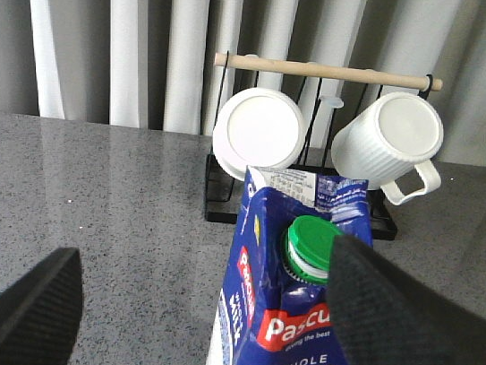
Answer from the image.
**Question:** Give the horizontal offset in the image from the fingertips to the cup at pixel 393,139.
a) left by 0.174m
b) right by 0.174m
**Answer:** b) right by 0.174m

**Question:** Please estimate how far the cup at pixel 393,139 lies ahead of the gripper tips along its pointing axis.
a) 0.303m
b) 0.213m
c) 0.106m
d) 0.150m
**Answer:** a) 0.303m

